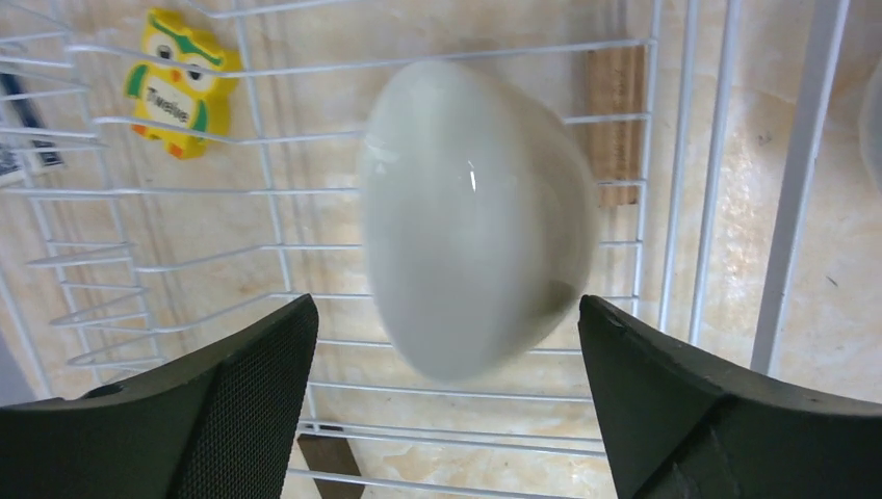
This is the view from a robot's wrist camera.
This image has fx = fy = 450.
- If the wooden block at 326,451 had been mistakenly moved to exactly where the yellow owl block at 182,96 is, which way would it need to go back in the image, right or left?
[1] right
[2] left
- 1
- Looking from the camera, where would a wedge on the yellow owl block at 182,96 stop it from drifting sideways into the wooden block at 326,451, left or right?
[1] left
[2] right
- 2
